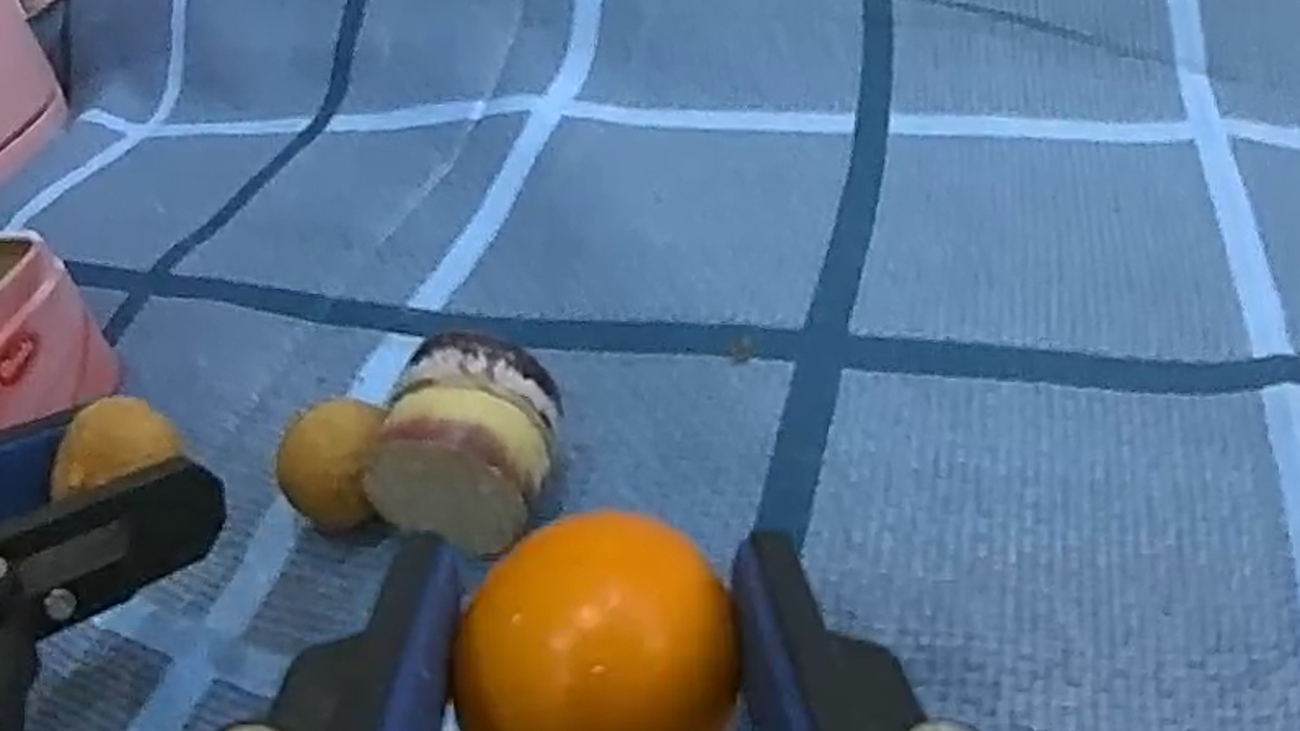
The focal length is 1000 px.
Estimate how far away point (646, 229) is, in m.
0.27
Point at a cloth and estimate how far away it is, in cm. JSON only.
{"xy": [1137, 258], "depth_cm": 22.1}
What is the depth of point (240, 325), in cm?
27.3
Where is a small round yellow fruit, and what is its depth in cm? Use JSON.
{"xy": [322, 457], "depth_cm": 19.6}
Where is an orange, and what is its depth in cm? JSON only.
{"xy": [594, 648], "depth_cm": 10.5}
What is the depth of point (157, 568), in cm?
14.6
